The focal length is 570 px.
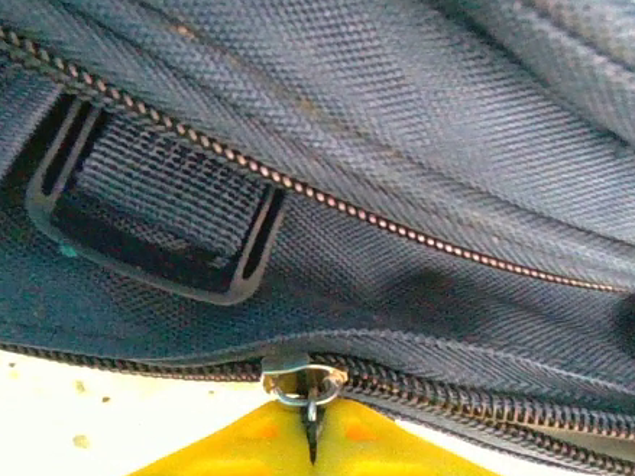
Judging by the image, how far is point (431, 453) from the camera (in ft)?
0.239

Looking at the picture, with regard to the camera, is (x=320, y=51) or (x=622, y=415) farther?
(x=622, y=415)

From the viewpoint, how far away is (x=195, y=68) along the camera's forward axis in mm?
65

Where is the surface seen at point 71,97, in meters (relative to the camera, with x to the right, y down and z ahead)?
(-0.034, -0.019, 0.075)

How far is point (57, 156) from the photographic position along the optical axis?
76mm

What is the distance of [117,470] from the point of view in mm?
121

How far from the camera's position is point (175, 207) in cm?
8.2

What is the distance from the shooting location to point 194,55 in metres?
0.064

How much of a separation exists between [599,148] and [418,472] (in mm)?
49

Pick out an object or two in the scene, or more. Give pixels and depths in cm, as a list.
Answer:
- black strap buckle (156, 206): 8.1 cm
- student bag (423, 99): 7.0 cm

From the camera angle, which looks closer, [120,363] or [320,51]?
[320,51]

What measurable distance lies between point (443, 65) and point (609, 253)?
4.1 centimetres

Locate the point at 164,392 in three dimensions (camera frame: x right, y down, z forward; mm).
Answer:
(-33, 34, 123)

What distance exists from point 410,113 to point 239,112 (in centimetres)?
2.1

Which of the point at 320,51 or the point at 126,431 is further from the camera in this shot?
the point at 126,431

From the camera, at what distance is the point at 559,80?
66 millimetres

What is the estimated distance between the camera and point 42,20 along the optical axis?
6.3 cm
